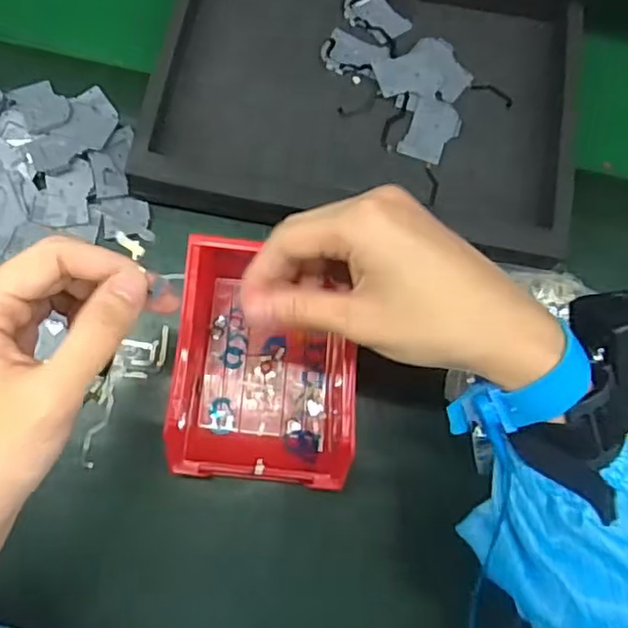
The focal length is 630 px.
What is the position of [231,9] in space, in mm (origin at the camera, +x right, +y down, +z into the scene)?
(-65, -242, 487)

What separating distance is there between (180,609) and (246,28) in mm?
421

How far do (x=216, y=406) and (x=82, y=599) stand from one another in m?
0.14

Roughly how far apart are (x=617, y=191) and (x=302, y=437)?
0.31 metres

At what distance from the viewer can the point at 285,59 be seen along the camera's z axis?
1.568 feet

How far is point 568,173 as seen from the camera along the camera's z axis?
0.44 meters

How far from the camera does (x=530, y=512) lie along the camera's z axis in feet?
1.05

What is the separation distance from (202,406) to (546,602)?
0.732 ft

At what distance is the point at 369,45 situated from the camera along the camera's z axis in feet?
1.59

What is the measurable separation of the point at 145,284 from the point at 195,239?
5.14 inches

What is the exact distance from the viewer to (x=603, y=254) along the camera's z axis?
497 mm

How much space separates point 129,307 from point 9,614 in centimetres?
25.6

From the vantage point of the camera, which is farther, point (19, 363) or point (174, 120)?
point (174, 120)

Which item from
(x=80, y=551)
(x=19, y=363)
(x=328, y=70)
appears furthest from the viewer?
(x=328, y=70)

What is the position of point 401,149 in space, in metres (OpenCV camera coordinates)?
(0.064, -0.120, 0.462)

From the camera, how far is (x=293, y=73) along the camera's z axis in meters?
0.47

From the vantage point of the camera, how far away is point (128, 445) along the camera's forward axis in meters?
0.42

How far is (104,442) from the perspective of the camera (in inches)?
16.46

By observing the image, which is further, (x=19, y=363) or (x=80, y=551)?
(x=80, y=551)

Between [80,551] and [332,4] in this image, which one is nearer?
[80,551]

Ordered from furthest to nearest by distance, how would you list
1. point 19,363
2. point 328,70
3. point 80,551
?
point 328,70, point 80,551, point 19,363

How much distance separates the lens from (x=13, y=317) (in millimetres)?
235

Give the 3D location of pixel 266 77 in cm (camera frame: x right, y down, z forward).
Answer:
(-3.6, -18.0, 47.2)
